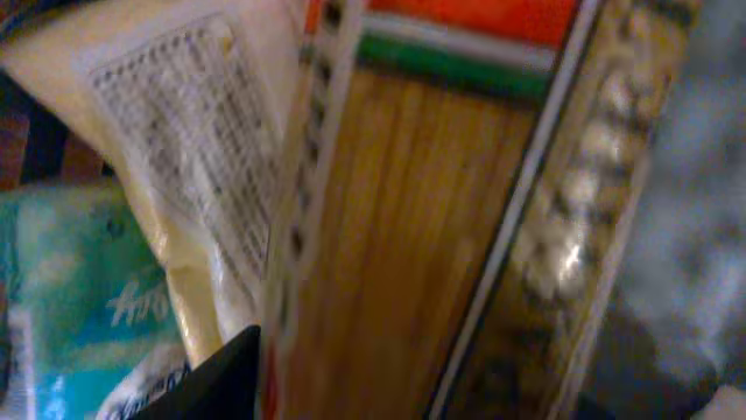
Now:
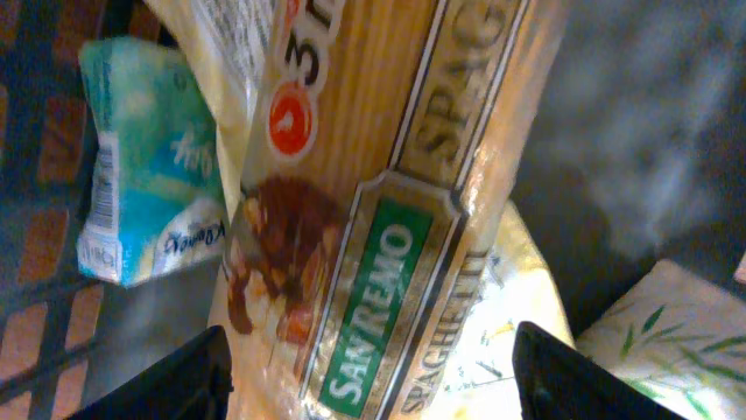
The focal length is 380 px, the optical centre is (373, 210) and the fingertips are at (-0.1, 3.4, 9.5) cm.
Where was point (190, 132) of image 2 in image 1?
[133, 282]
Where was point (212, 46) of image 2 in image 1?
[148, 184]
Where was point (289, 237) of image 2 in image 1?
out of view
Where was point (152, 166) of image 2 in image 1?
[79, 337]
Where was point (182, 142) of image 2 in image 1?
[122, 298]
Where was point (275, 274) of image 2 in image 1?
out of view
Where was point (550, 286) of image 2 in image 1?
out of view
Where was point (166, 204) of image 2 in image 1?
[103, 375]
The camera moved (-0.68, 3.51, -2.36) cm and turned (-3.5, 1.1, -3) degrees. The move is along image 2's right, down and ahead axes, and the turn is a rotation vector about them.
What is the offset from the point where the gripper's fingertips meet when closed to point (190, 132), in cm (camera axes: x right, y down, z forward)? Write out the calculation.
Match in image 1: (133, 282)
Lens distortion: small
With the camera's turn undone = (133, 282) rotated by (3.5, -1.1, 3) degrees = (122, 246)
Disparity in y = 246 - 132 = 114 px
Pixels from centre = 246 - 210 = 36 px
Depth = (focal length * move down - pixels from centre * move ahead) / disparity = (380 * 3.51 - 36 * (-2.36)) / 114 = (1333.8 - (-84.96)) / 114 = 1418.76 / 114 = 12.4 cm
Right of the camera = (x - centre x) * depth / focal length = (190 - 373) * 12.4 / 380 = -6.0 cm
Down from the camera = (y - centre y) * depth / focal length = (132 - 210) * 12.4 / 380 = -2.5 cm
From the fingertips = (right, down, depth) - fingertips = (-6.0, -2.5, 12.4) - (-0.1, 3.4, 9.5) = (-5.9, -5.9, 2.9) cm
Is that point where the fingertips would close? no
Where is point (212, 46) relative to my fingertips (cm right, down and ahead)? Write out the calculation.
Match in image 1: (148, 184)
Lens distortion: small
With the camera's turn undone = (148, 184) rotated by (3.5, -1.1, 3) degrees = (139, 148)
Disparity in y = 148 - 46 = 102 px
Pixels from centre = 148 - 210 = -62 px
Depth = (focal length * move down - pixels from centre * move ahead) / disparity = (380 * 3.51 - (-62) * (-2.36)) / 102 = (1333.8 - 146.32) / 102 = 1187.48 / 102 = 11.6 cm
Right of the camera = (x - centre x) * depth / focal length = (212 - 373) * 11.6 / 380 = -4.9 cm
Down from the camera = (y - centre y) * depth / focal length = (46 - 210) * 11.6 / 380 = -5.0 cm
From the fingertips = (right, down, depth) - fingertips = (-4.9, -5.0, 11.6) - (-0.1, 3.4, 9.5) = (-4.8, -8.4, 2.1) cm
Is that point where the fingertips would close? no
